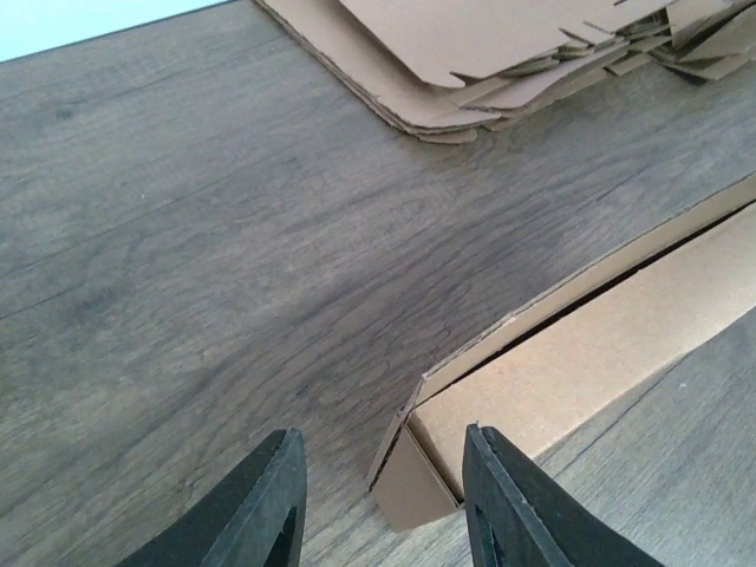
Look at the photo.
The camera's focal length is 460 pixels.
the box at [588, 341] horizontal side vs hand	right
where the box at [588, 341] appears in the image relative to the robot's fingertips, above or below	above
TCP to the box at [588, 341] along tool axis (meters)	0.05
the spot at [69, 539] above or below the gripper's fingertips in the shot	below
